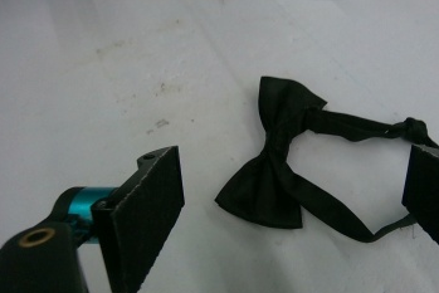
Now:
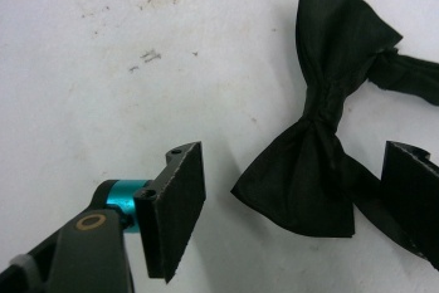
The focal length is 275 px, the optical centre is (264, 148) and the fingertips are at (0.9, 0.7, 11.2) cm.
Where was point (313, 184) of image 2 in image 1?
[270, 192]
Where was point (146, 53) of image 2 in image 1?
[159, 121]
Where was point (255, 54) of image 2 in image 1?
[232, 118]
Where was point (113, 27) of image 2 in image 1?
[137, 107]
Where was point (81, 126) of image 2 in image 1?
[109, 170]
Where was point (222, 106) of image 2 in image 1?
[210, 151]
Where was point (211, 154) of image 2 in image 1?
[203, 181]
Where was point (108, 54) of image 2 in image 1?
[133, 124]
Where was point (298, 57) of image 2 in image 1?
[260, 116]
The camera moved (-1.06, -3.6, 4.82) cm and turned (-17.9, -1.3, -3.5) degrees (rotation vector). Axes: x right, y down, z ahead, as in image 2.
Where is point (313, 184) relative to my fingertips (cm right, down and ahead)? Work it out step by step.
Match in image 1: (270, 192)
Lens distortion: small
Without the rotation = (270, 192) rotated by (17.9, 1.3, 3.5) degrees = (276, 106)
Shift in y = 106 − 184 = -78 px
Pixels from centre = 106 − 148 = -42 px
Depth = (focal length × move down − pixels from centre × move ahead) ÷ shift = (275 × (-3.6) − (-42) × 4.82) ÷ (-78) = (-990 − (-202.44)) ÷ (-78) = -787.56 ÷ (-78) = 10.1 cm
Right of the camera = (x − centre x) × depth ÷ focal length = (313 − 264) × 10.1 ÷ 275 = 1.8 cm
Down from the camera = (y − centre y) × depth ÷ focal length = (184 − 148) × 10.1 ÷ 275 = 1.3 cm
From the fingertips = (right, down, depth) − fingertips = (1.8, 1.3, 10.1) − (0.9, 0.7, 11.2) = (0.9, 0.6, -1.1) cm
Between the fingers? yes
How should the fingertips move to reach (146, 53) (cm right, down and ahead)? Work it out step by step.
Match in image 1: (159, 121)
Lens distortion: small
Without the rotation = (159, 121) rotated by (17.9, 1.3, 3.5) degrees = (162, 22)
Shift in y = 22 − 53 = -31 px
Pixels from centre = 22 − 148 = -126 px
Depth = (focal length × move down − pixels from centre × move ahead) ÷ shift = (275 × (-3.6) − (-126) × 4.82) ÷ (-31) = (-990 − (-607.32)) ÷ (-31) = -382.68 ÷ (-31) = 12.3 cm
Right of the camera = (x − centre x) × depth ÷ focal length = (146 − 264) × 12.3 ÷ 275 = -5.3 cm
Down from the camera = (y − centre y) × depth ÷ focal length = (53 − 148) × 12.3 ÷ 275 = -4.2 cm
From the fingertips = (right, down, depth) − fingertips = (-5.3, -4.2, 12.3) − (0.9, 0.7, 11.2) = (-6.2, -4.9, 1.1) cm
Between the fingers? no
